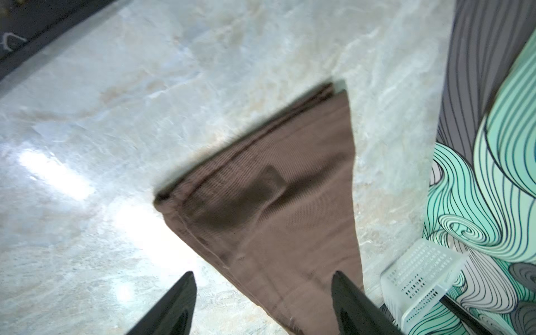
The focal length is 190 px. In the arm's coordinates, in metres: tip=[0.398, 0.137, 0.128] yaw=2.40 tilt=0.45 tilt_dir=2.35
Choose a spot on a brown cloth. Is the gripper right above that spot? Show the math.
Brown cloth: pixel (259, 208)
Where the gripper would land: (212, 177)
Error right in the image ≈ 0.042 m
Error up in the image ≈ -0.039 m
Image right, in the arm's axes = (cos(yaw), sin(yaw)) = (cos(2.40), sin(2.40)) = (-0.737, 0.675)
Image up, in the arm's axes = (-sin(yaw), cos(yaw)) = (-0.675, -0.737)
Move = error right * image right + error up * image up = 0.042 * (-0.737, 0.675) + (-0.039) * (-0.675, -0.737) = (-0.005, 0.057) m
New position = tip + move = (0.398, 0.137) + (-0.005, 0.057) = (0.393, 0.194) m
Distance to move = sqrt((-0.005)^2 + 0.057^2) = 0.057 m
Lined up (within 0.02 m)? 0.057 >= 0.02, so no
